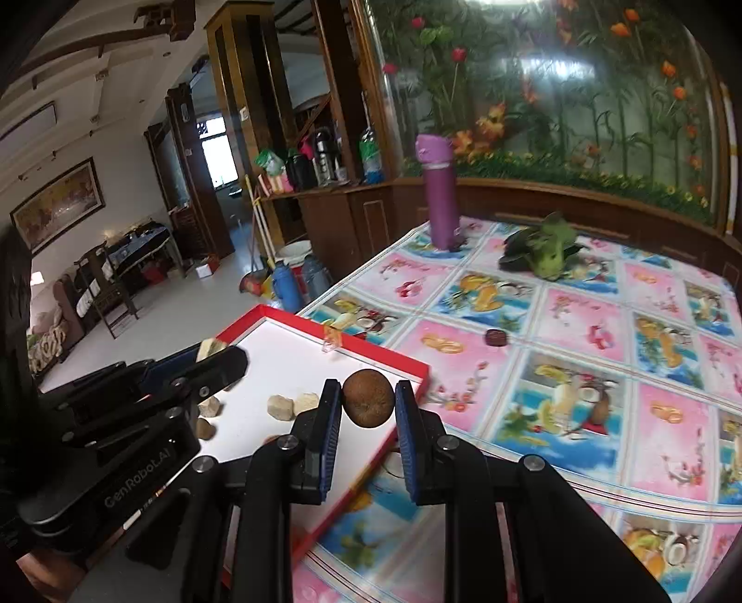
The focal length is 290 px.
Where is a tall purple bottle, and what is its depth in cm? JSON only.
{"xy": [434, 149], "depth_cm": 42.3}
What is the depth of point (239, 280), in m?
2.555
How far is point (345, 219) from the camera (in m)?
1.511
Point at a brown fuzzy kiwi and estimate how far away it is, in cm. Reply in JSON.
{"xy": [367, 390], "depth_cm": 11.1}
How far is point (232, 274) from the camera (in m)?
2.744
